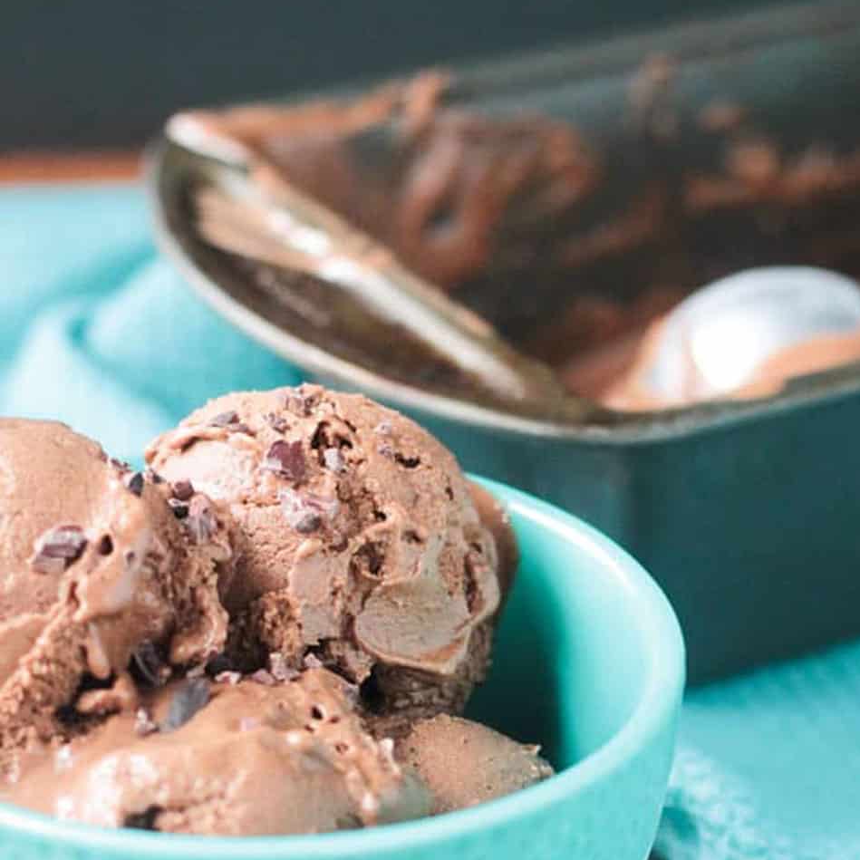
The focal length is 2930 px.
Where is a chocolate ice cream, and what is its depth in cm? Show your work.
Pixel: (346, 541)
Edges: (209, 403), (479, 678)
Size in pixels = √((479 - 209)² + (678 - 403)²) = 385 px
True size ≈ 5.4 cm
Distance from the camera = focal length · true size / size in pixels = 2930 · 5.4 / 385 = 41.1 cm
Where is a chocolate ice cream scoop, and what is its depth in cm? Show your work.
Pixel: (226, 764)
Edges: (20, 770), (418, 780)
Size in pixels = √((418 - 20)² + (780 - 770)²) = 398 px
True size ≈ 5.1 cm
Distance from the camera = focal length · true size / size in pixels = 2930 · 5.1 / 398 = 37.5 cm
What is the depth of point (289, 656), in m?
0.399
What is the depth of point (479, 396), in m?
0.509
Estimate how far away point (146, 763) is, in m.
0.369
